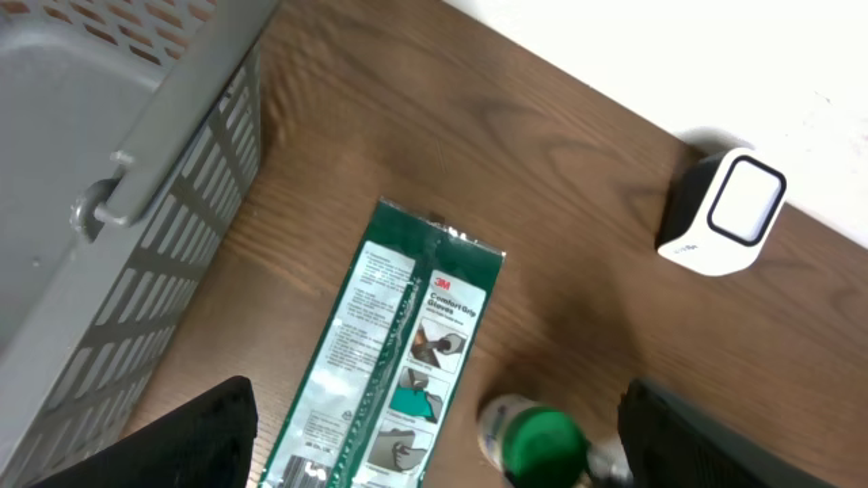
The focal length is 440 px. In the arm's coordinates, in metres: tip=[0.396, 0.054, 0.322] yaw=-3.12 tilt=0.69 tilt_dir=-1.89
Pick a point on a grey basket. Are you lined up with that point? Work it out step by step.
Grey basket: pixel (101, 275)
Where the gripper would land if lowered vertically: (339, 345)
Error right in the picture ~ -0.099 m
Error up in the picture ~ 0.032 m
Picture right, in the arm's axes = (cos(yaw), sin(yaw)) = (cos(-3.12), sin(-3.12)) = (-1.000, -0.022)
Picture up, in the arm's axes = (-sin(yaw), cos(yaw)) = (0.022, -1.000)
Move = error right * picture right + error up * picture up = -0.099 * (-1.000, -0.022) + 0.032 * (0.022, -1.000) = (0.100, -0.030) m
New position = tip + move = (0.396, 0.054) + (0.100, -0.030) = (0.496, 0.024) m
Length of the move = sqrt(0.100**2 + (-0.030)**2) = 0.104 m
Lined up (within 0.02 m)? 0.104 >= 0.02, so no
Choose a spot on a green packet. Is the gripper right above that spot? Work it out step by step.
Green packet: pixel (375, 395)
Where the gripper would land if lowered vertically: (339, 345)
Error right in the picture ~ 0.033 m
Error up in the picture ~ -0.043 m
Picture right, in the arm's axes = (cos(yaw), sin(yaw)) = (cos(-3.12), sin(-3.12)) = (-1.000, -0.022)
Picture up, in the arm's axes = (-sin(yaw), cos(yaw)) = (0.022, -1.000)
Move = error right * picture right + error up * picture up = 0.033 * (-1.000, -0.022) + (-0.043) * (0.022, -1.000) = (-0.034, 0.042) m
New position = tip + move = (0.396, 0.054) + (-0.034, 0.042) = (0.362, 0.096) m
Length of the move = sqrt((-0.034)**2 + 0.042**2) = 0.054 m
Lined up (within 0.02 m)? 0.054 >= 0.02, so no
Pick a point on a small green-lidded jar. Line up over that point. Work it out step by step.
Small green-lidded jar: pixel (535, 446)
Where the gripper would land if lowered vertically: (339, 345)
Error right in the picture ~ 0.153 m
Error up in the picture ~ -0.077 m
Picture right, in the arm's axes = (cos(yaw), sin(yaw)) = (cos(-3.12), sin(-3.12)) = (-1.000, -0.022)
Picture up, in the arm's axes = (-sin(yaw), cos(yaw)) = (0.022, -1.000)
Move = error right * picture right + error up * picture up = 0.153 * (-1.000, -0.022) + (-0.077) * (0.022, -1.000) = (-0.155, 0.074) m
New position = tip + move = (0.396, 0.054) + (-0.155, 0.074) = (0.241, 0.128) m
Length of the move = sqrt((-0.155)**2 + 0.074**2) = 0.172 m
Lined up already (within 0.02 m)? 0.172 >= 0.02, so no
